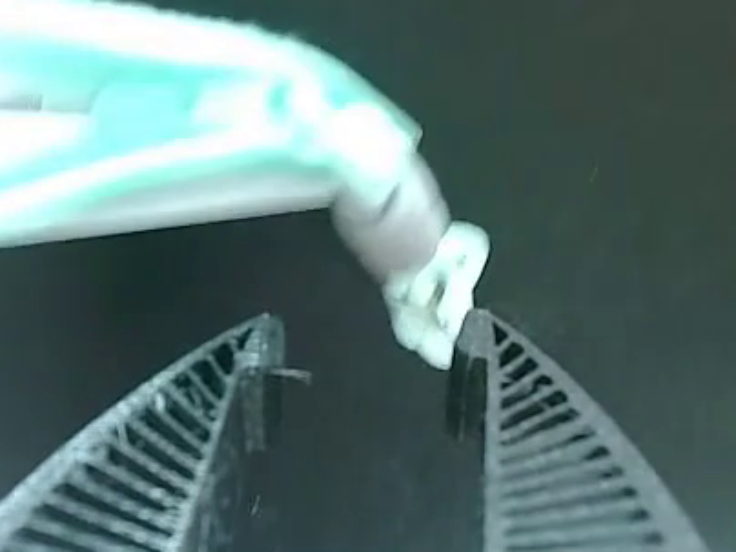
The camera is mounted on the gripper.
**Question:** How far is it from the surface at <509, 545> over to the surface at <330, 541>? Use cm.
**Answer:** 22.1 cm

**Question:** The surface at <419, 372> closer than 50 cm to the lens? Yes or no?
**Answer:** yes

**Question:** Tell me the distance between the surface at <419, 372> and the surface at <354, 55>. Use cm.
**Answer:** 13.1 cm

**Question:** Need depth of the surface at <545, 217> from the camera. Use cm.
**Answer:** 31.8 cm

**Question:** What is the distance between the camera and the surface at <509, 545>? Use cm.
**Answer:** 9.1 cm

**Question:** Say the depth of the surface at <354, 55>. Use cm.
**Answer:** 33.4 cm

